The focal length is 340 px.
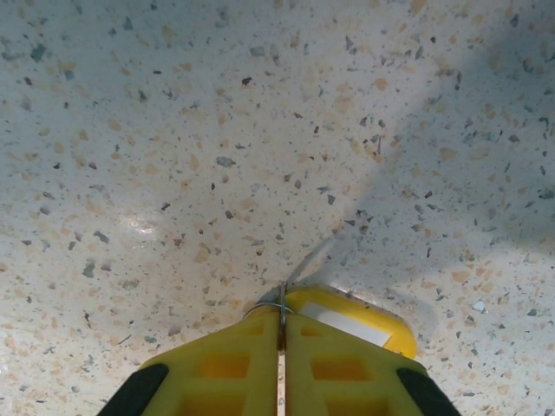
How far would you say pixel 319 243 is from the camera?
9.4 cm

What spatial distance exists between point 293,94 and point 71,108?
52mm

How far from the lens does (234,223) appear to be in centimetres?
9.0

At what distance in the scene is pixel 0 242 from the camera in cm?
8.6

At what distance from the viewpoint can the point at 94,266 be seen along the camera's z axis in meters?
0.09

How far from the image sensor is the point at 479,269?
0.329ft

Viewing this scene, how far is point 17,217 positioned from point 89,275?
0.075ft

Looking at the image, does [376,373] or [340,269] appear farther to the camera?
[340,269]

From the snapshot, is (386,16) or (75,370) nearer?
(386,16)

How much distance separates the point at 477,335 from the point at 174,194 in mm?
103

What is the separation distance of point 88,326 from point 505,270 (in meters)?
0.12

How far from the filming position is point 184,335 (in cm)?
9.9

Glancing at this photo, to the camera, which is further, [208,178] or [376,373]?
[208,178]

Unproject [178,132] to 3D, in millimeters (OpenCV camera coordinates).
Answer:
(-24, -18, 82)

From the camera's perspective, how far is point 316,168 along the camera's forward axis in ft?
0.29

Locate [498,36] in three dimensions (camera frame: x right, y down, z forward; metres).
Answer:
(0.054, -0.042, 0.081)

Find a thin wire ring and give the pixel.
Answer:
(270, 303)

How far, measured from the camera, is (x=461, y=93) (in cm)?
8.5
